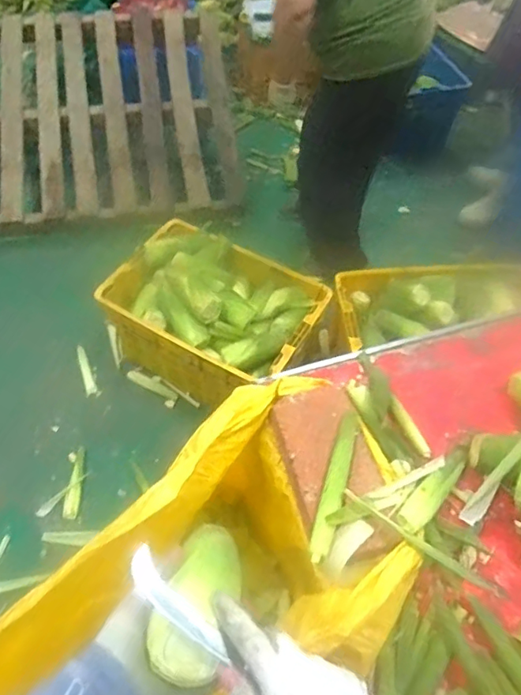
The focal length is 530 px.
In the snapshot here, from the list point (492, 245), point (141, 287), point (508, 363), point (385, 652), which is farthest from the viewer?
point (492, 245)

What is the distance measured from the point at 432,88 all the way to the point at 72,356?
5.801 ft

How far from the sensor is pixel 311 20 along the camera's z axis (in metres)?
1.222

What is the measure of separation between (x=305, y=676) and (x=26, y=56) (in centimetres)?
245.3

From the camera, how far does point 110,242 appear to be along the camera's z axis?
6.623ft

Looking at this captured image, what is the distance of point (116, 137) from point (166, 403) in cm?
112.6

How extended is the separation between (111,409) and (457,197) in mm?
1529

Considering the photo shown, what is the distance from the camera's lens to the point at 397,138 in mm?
2288

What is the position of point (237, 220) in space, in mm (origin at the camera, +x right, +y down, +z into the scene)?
(-92, -502, 2110)

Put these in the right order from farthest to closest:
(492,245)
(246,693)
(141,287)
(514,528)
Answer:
(492,245)
(141,287)
(514,528)
(246,693)

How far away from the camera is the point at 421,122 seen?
2.276 metres

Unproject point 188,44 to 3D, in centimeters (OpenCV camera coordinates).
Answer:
(-29.8, -124.9, 219.9)

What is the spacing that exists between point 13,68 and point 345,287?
1642 mm

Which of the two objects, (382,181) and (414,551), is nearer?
(414,551)

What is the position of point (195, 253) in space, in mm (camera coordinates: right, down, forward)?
(-195, -282, 1596)

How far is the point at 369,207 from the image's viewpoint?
2.174m

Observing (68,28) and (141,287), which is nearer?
(141,287)

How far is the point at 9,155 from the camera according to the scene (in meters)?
2.006

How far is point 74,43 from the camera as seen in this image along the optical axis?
2.152 meters

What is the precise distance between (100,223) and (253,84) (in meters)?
1.061

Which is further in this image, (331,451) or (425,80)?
(425,80)

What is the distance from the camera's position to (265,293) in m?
1.517

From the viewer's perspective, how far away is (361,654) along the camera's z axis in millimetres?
608
